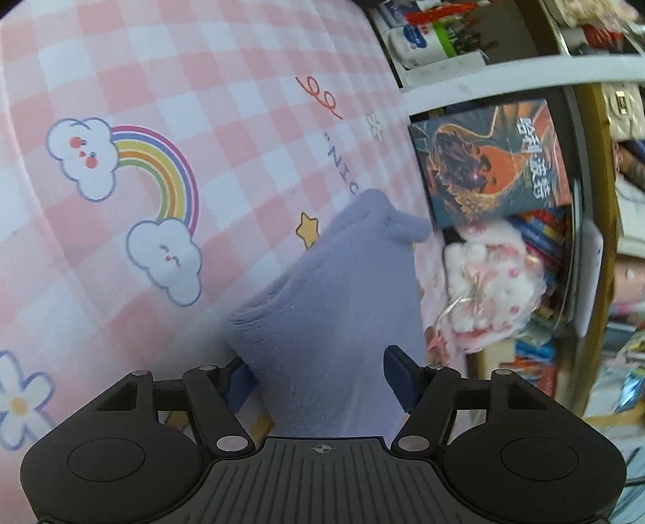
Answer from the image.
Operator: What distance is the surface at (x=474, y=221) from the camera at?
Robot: about 18 inches
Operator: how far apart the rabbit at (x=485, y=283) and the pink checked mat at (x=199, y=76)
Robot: about 18 inches
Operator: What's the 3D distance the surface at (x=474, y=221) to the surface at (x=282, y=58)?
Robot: about 15 inches
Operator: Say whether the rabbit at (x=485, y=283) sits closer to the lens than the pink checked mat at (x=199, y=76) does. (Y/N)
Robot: N
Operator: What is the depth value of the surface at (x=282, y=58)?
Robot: about 8 inches
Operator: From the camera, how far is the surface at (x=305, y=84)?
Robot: about 9 inches
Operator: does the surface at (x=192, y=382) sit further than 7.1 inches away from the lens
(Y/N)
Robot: N
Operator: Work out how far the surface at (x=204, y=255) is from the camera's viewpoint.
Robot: about 6 inches
